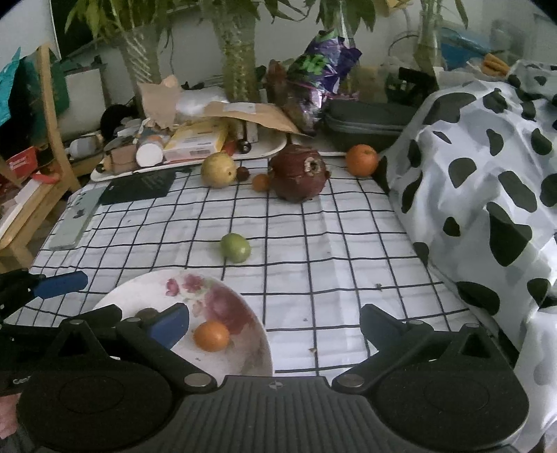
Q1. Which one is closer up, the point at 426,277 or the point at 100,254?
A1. The point at 426,277.

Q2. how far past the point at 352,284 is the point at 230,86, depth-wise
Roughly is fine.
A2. Around 22 centimeters.

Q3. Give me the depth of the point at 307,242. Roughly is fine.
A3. Around 30 centimeters.

